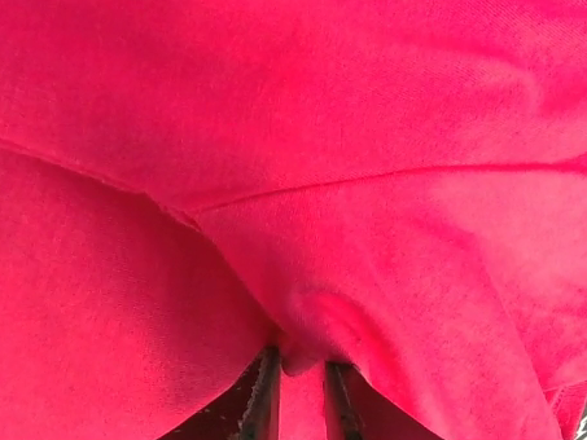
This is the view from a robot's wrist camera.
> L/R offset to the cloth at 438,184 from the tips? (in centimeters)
3.9 centimeters right
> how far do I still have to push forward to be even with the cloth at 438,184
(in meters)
0.031 meters
